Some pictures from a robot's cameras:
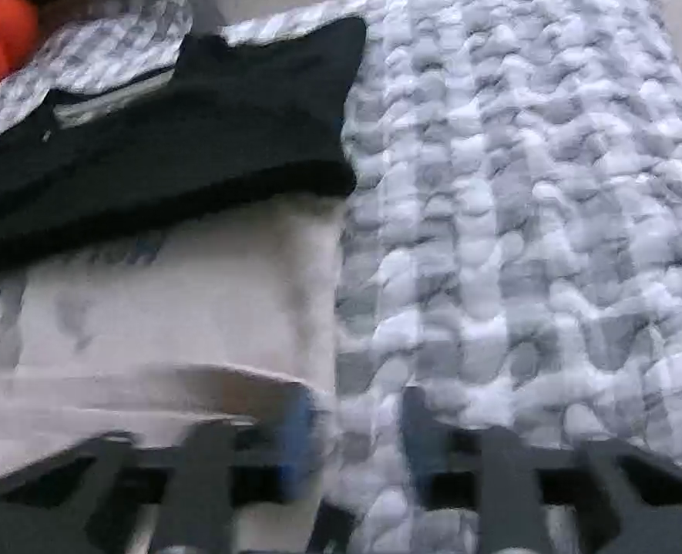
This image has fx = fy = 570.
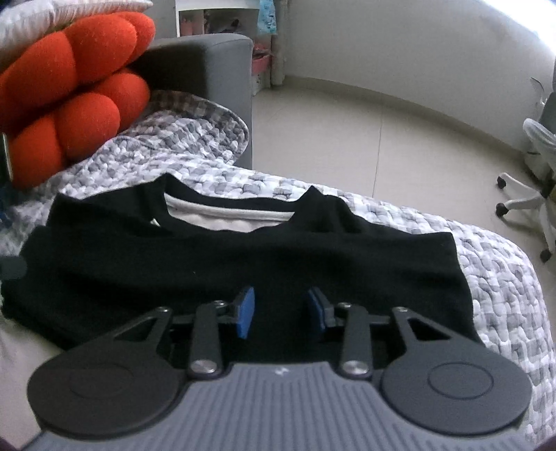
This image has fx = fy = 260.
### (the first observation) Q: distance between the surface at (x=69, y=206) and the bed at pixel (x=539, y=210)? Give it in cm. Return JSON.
{"estimate_cm": 26.7}

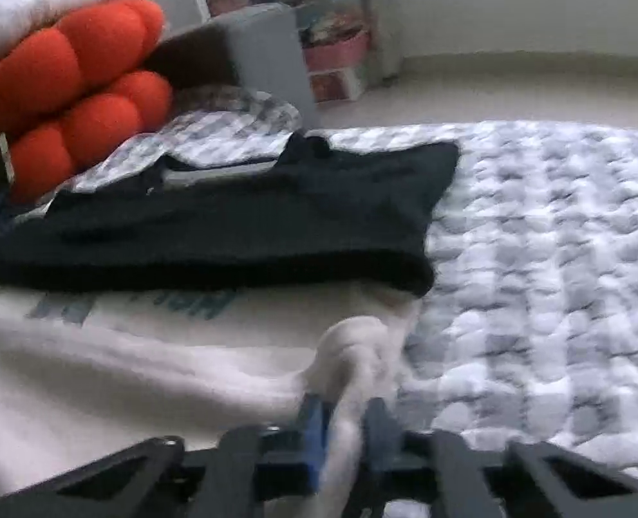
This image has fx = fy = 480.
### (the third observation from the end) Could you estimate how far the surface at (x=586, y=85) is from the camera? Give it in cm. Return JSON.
{"estimate_cm": 25.8}

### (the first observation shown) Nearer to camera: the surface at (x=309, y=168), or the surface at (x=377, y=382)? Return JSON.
{"estimate": "surface at (x=377, y=382)"}

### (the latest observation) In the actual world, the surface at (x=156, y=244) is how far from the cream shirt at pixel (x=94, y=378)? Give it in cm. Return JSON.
{"estimate_cm": 12.7}

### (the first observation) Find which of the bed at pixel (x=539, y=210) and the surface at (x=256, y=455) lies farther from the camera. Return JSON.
{"estimate": "bed at pixel (x=539, y=210)"}

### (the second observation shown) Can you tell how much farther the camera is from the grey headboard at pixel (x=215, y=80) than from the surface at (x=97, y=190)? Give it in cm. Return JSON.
{"estimate_cm": 16.1}

